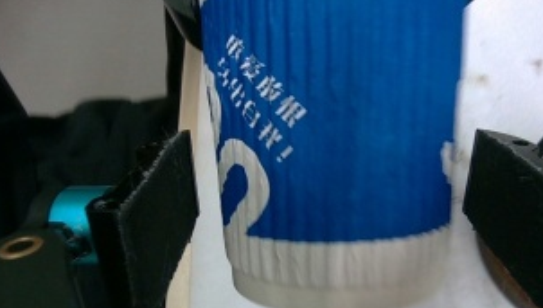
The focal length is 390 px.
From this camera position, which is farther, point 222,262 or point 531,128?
point 531,128

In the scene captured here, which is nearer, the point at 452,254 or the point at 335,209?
the point at 335,209

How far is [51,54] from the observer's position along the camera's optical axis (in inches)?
53.73

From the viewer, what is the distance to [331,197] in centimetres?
9.4

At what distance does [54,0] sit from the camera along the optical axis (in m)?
1.52

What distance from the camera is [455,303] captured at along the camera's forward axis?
198mm

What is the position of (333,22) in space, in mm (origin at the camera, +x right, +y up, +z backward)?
(14, 29, -89)

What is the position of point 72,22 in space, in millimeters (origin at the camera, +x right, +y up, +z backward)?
(-693, 458, -1448)

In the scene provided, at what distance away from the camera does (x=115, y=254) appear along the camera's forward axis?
72 millimetres

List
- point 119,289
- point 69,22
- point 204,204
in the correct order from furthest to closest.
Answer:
point 69,22 → point 204,204 → point 119,289

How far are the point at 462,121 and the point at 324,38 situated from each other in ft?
0.69

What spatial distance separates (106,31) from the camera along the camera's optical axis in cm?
141.7

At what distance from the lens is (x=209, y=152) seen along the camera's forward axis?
0.849 ft

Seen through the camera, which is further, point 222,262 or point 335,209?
point 222,262

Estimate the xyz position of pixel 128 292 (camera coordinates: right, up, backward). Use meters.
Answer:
(-0.026, -0.026, -0.073)

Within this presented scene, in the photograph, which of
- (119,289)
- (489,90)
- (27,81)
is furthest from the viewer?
(27,81)

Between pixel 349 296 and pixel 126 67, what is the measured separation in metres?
1.34

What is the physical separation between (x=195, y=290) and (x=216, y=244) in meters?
0.03

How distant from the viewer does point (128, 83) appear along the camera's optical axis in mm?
1271

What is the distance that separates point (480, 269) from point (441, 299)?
30 mm

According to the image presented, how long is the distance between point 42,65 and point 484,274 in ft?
4.80

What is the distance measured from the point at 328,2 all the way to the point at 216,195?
6.68 inches

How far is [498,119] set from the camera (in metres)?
0.26
